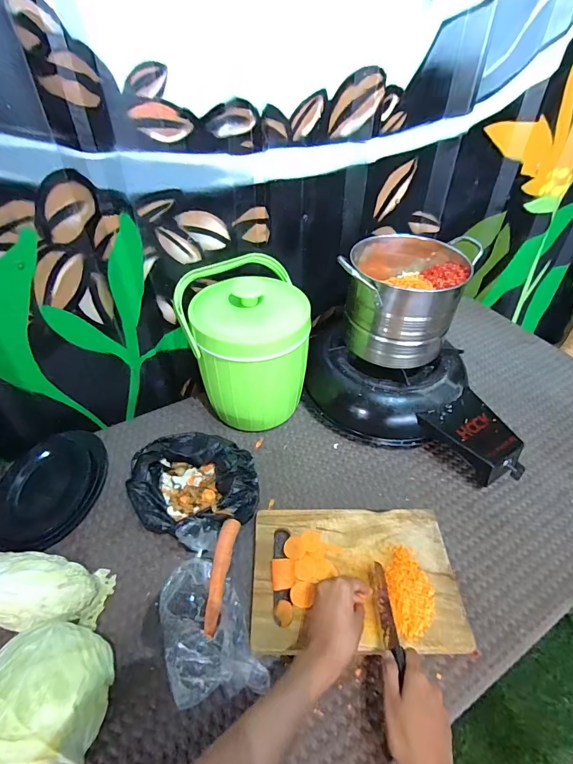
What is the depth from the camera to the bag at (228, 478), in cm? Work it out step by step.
Edges: (125, 484), (259, 484)
Real size across the view ≈ 23.0 cm
Apparent size = 259 - 125 = 134 px
Focal length ≈ 380 px
Depth = focal length × real size / apparent size = 380 × 23.0 / 134 = 65.2 cm
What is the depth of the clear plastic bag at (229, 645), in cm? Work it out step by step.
Edges: (198, 556), (228, 697)
Real size across the view ≈ 19.0 cm
Apparent size = √((228 - 198)² + (697 - 556)²) = 144 px
Depth = focal length × real size / apparent size = 380 × 19.0 / 144 = 50.1 cm
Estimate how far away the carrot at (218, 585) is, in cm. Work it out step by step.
Edges: (232, 518), (205, 634)
Real size across the view ≈ 17.7 cm
Apparent size = √((232 - 205)² + (634 - 518)²) = 119 px
Depth = focal length × real size / apparent size = 380 × 17.7 / 119 = 56.5 cm
